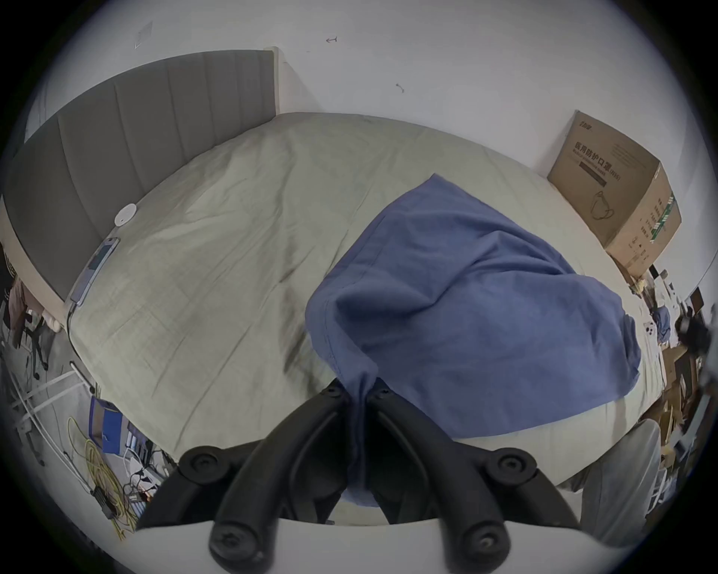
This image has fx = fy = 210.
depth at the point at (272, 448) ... 5.0 centimetres
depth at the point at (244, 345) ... 16.0 centimetres
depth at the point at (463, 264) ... 22.0 centimetres
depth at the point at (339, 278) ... 20.6 centimetres
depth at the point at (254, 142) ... 46.4 centimetres
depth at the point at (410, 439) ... 5.7 centimetres
